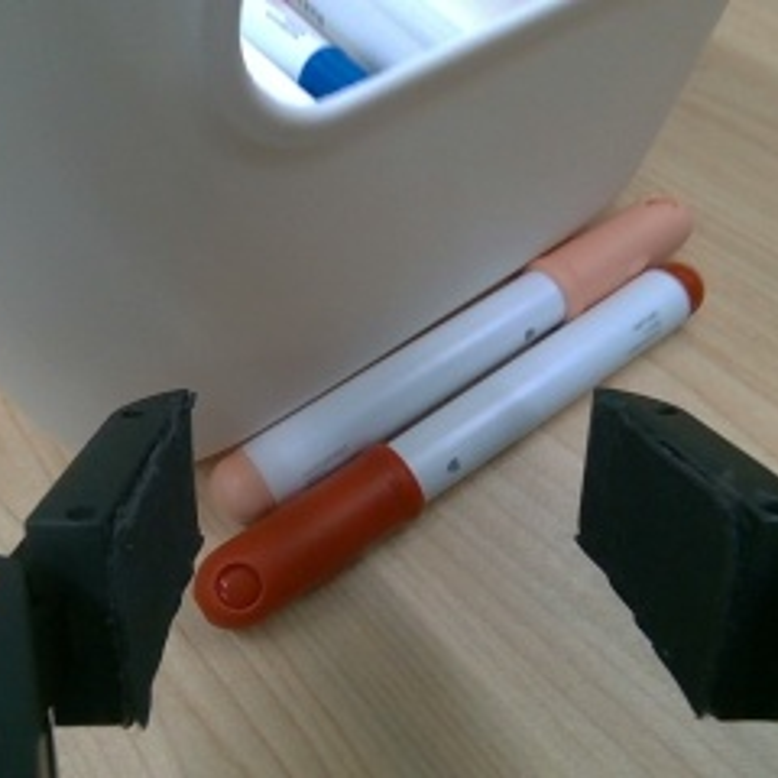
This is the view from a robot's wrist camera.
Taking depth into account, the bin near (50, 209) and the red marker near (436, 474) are 8.9 centimeters apart.
